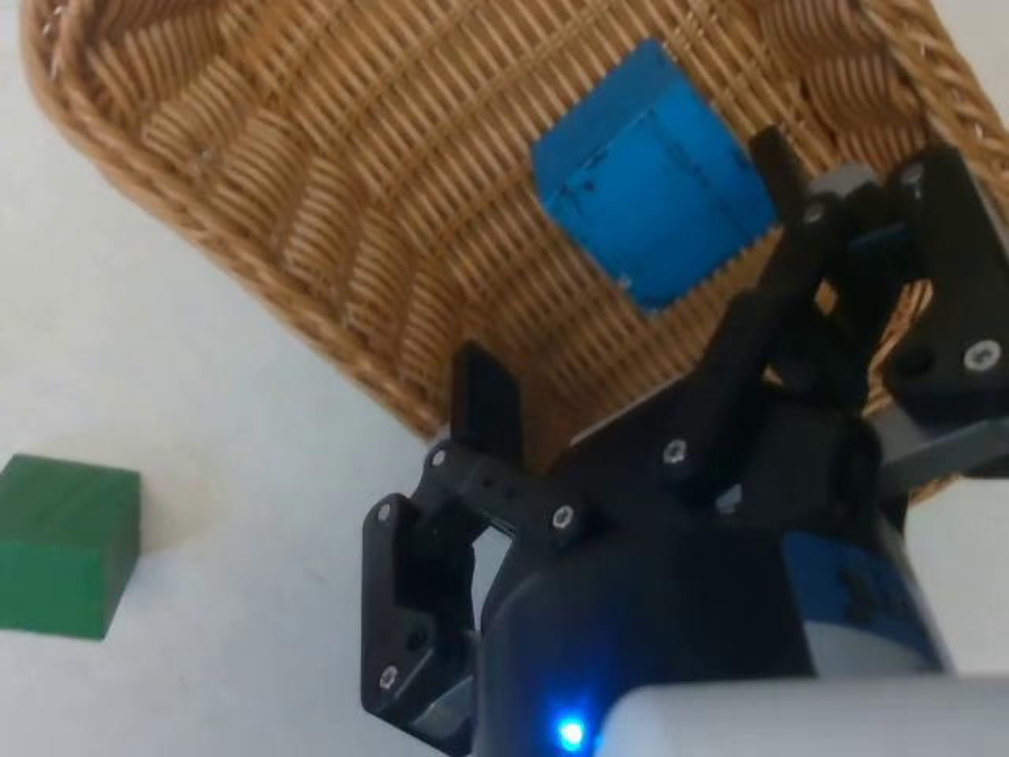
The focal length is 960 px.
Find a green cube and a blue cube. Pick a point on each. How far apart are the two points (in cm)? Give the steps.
Green cube: pixel (68, 544), depth ~ 35.6 cm
Blue cube: pixel (653, 174), depth ~ 26.0 cm
Gap in the image plane ~ 23.2 cm
Depth gap = 35.6 - 26.0 = 9.6 cm
Distance = sqrt(gap in the image plane**2 + depth gap**2) = sqrt(23.2**2 + 9.6**2) = 25.1 cm
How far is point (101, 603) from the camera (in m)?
0.371
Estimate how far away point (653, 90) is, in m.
0.256
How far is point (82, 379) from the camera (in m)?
0.370
